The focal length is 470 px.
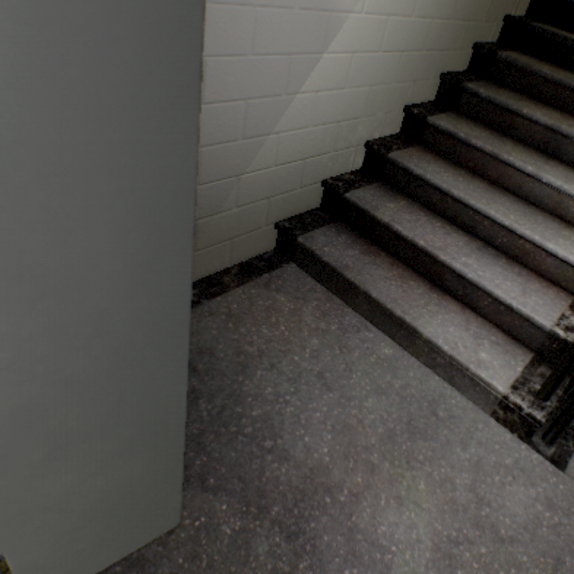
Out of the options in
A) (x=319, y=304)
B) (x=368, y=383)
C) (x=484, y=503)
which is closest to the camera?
(x=484, y=503)

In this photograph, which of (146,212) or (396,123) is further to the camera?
(396,123)

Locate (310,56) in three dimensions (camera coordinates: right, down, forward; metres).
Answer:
(0.10, -0.96, 1.88)

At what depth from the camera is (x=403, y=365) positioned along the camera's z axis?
6.61 feet

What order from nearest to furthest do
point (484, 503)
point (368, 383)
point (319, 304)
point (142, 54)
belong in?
point (142, 54)
point (484, 503)
point (368, 383)
point (319, 304)

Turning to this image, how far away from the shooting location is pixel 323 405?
1.82 m

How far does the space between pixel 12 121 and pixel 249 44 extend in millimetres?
1320

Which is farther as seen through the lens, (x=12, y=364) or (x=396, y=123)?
(x=396, y=123)

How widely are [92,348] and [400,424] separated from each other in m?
1.29

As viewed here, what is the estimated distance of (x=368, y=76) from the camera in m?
2.21

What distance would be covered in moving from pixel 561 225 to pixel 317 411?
4.88 ft

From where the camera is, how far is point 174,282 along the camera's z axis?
84 centimetres

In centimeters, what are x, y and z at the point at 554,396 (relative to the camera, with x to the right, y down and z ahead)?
(106, 43, 175)

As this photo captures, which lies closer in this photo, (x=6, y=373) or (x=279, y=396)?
(x=6, y=373)

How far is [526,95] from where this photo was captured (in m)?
2.60

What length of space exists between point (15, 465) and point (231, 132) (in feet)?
4.38

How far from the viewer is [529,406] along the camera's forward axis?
5.58 feet

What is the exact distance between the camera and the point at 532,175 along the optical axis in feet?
7.13

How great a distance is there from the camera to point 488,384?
70.0 inches

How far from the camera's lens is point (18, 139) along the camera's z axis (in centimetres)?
57

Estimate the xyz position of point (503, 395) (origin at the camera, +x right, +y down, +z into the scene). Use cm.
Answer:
(84, 42, 174)

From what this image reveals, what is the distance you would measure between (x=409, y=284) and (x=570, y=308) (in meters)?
0.72

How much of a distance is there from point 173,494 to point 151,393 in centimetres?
46
